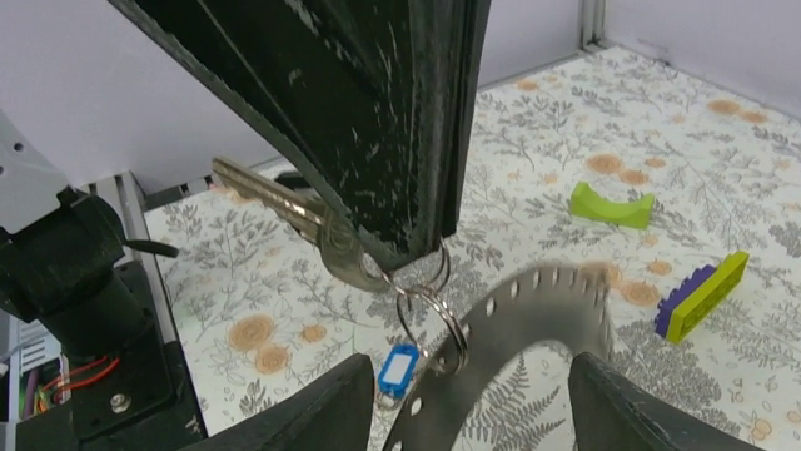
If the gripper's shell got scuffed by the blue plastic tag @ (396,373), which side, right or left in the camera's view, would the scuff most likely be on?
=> left
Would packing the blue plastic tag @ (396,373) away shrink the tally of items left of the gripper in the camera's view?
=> yes
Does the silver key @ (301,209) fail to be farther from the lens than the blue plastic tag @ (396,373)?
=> yes
